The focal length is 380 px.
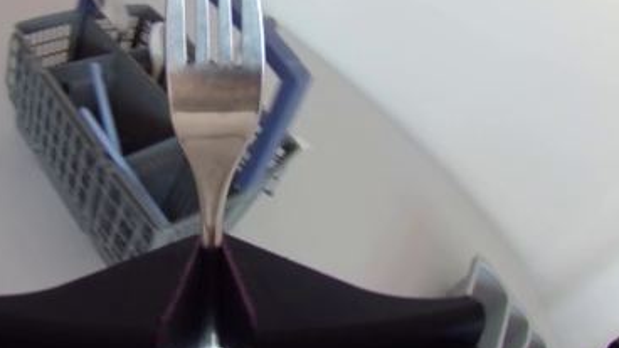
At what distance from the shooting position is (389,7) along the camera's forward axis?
26.00 inches

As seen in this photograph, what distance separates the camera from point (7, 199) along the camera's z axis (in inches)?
9.86

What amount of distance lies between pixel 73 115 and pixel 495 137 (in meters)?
0.685

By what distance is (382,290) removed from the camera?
436mm

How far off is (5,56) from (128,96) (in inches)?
8.87

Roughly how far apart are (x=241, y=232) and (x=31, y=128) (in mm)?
224

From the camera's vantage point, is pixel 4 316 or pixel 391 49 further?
pixel 391 49

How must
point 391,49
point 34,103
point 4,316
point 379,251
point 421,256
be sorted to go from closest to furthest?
1. point 4,316
2. point 34,103
3. point 379,251
4. point 421,256
5. point 391,49

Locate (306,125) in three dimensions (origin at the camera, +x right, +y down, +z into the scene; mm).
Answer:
(-3, -72, 564)

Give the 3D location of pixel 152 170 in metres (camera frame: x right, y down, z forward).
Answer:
(-0.109, -0.001, 0.252)

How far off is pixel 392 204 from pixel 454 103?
262mm

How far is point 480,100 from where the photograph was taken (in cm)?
65.5

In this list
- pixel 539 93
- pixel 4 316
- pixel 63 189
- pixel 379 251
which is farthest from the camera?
pixel 539 93

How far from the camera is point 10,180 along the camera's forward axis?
261mm

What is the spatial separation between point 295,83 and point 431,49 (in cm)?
54.7

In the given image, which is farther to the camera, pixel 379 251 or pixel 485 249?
pixel 485 249

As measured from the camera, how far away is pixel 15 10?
1.252ft

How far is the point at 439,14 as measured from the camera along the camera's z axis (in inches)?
24.61

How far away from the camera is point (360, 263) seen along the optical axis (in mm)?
444

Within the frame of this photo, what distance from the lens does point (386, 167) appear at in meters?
0.612

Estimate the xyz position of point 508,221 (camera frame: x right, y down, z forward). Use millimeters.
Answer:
(417, 101, 712)

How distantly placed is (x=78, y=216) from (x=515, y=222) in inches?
29.85

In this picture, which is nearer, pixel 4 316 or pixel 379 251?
pixel 4 316
